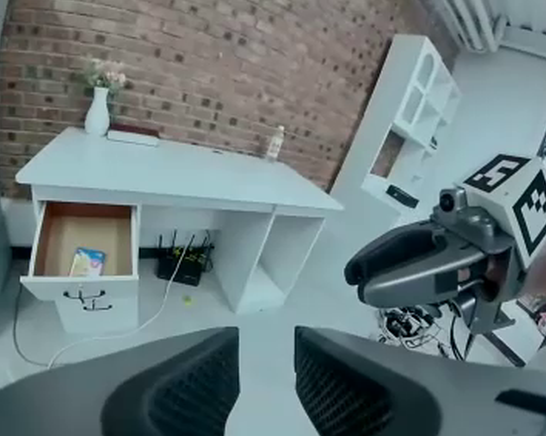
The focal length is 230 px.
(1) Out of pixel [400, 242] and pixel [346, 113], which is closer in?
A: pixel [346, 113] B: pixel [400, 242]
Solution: B
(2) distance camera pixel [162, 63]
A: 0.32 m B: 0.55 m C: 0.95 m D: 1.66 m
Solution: C
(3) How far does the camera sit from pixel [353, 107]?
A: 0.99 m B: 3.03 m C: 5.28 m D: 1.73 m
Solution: D
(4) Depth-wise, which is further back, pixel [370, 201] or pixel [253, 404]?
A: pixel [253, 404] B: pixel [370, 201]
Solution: B
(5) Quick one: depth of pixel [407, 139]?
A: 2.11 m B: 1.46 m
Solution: A
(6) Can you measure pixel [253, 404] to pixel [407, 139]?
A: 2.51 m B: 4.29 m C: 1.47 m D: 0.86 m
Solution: A
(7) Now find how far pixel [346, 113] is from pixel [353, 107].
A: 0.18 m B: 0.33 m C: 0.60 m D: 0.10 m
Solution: D
